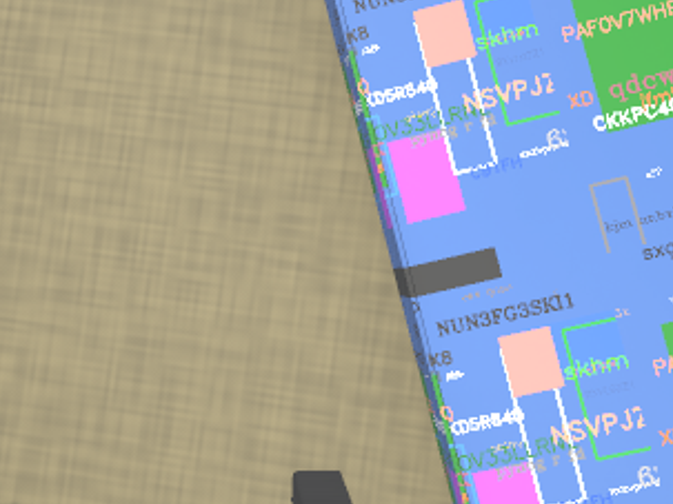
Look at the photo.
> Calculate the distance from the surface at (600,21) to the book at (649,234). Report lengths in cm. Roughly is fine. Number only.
4
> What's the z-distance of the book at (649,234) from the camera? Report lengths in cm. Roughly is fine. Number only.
15
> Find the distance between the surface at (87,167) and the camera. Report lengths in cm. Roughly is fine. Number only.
15
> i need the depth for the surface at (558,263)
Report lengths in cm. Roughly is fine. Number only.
15
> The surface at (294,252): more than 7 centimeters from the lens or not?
Yes
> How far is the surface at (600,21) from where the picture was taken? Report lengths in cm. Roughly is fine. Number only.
15
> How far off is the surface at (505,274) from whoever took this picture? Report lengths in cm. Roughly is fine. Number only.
15
